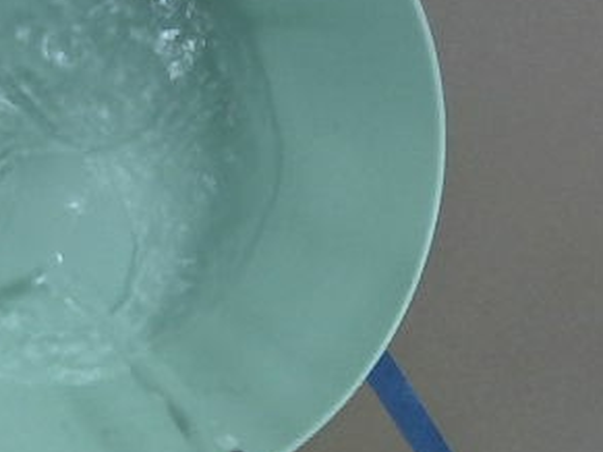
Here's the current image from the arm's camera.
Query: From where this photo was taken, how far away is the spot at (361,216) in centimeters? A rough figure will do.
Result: 21 cm
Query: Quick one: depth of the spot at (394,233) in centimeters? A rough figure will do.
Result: 20 cm
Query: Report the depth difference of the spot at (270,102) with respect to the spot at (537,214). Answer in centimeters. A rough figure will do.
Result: -8 cm
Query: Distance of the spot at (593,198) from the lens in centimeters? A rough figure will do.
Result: 30 cm
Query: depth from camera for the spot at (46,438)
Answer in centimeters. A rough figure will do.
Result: 18 cm
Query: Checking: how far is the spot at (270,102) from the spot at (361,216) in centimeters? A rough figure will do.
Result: 3 cm
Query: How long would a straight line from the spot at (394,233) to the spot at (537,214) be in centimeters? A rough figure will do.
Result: 10 cm
